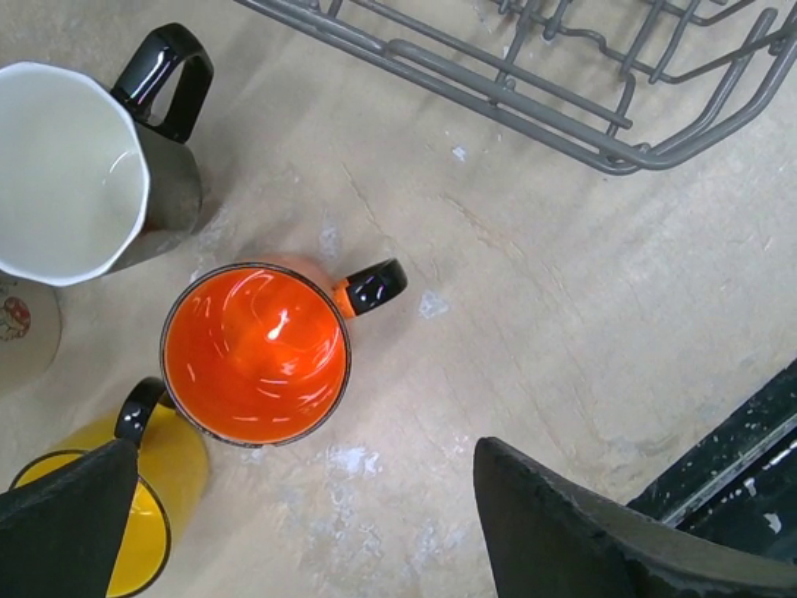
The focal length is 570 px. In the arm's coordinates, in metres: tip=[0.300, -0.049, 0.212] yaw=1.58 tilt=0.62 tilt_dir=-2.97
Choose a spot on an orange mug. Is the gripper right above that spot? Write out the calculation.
Orange mug: at (255, 352)
Where the gripper would land: (342, 356)
Error right in the picture ≈ -0.058 m
Error up in the picture ≈ -0.016 m
Picture right, in the arm's axes = (cos(yaw), sin(yaw)) = (cos(1.58), sin(1.58)) = (-0.009, 1.000)
Picture up, in the arm's axes = (-sin(yaw), cos(yaw)) = (-1.000, -0.009)
Move = error right × picture right + error up × picture up = -0.058 × (-0.009, 1.000) + (-0.016) × (-1.000, -0.009) = (0.017, -0.058) m
New position = tip + move = (0.300, -0.049) + (0.017, -0.058) = (0.317, -0.107) m
Length of the move = √(0.017² + (-0.058)²) = 0.060 m
Lined up (within 0.02 m)? 0.060 ≥ 0.02, so no
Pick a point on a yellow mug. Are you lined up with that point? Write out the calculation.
Yellow mug: at (173, 458)
Where the gripper would land: (342, 356)
Error right in the picture ≈ -0.097 m
Error up in the picture ≈ -0.069 m
Picture right, in the arm's axes = (cos(yaw), sin(yaw)) = (cos(1.58), sin(1.58)) = (-0.009, 1.000)
Picture up, in the arm's axes = (-sin(yaw), cos(yaw)) = (-1.000, -0.009)
Move = error right × picture right + error up × picture up = -0.097 × (-0.009, 1.000) + (-0.069) × (-1.000, -0.009) = (0.070, -0.096) m
New position = tip + move = (0.300, -0.049) + (0.070, -0.096) = (0.370, -0.145) m
Length of the move = √(0.070² + (-0.096)²) = 0.119 m
Lined up (within 0.02 m)? 0.119 ≥ 0.02, so no
